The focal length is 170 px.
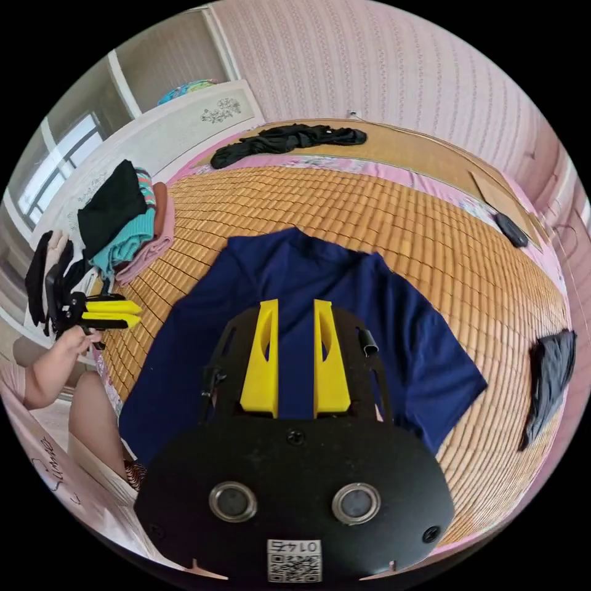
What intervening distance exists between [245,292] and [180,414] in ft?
0.804

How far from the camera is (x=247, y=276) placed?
0.299m

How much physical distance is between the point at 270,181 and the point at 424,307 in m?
0.529

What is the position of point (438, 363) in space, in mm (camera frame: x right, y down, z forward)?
(208, 91, 191)

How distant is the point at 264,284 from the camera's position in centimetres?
28.6

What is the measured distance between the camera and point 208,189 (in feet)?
1.744

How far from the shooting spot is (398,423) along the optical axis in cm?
17.2

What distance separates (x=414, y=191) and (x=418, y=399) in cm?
49.7

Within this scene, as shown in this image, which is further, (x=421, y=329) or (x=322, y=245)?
(x=322, y=245)

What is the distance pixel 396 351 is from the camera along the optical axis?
0.212 m

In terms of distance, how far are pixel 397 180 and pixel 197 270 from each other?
1.944 ft

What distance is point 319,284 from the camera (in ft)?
0.904

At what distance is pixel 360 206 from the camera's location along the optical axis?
344mm

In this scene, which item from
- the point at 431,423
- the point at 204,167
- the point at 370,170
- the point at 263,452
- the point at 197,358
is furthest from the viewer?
the point at 204,167

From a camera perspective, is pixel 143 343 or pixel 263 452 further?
pixel 143 343

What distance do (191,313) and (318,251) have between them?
258 mm

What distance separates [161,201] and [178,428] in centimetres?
61.1

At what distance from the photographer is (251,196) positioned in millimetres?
437

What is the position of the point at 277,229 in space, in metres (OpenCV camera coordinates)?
(-0.040, -0.152, 0.351)

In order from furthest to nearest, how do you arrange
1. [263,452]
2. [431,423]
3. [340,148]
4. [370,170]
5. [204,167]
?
[204,167] → [340,148] → [370,170] → [431,423] → [263,452]

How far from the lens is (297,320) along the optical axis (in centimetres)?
25.6

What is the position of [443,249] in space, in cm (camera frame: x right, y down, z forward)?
(30.1, -10.5, 26.6)

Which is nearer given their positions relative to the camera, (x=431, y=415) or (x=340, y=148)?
(x=431, y=415)
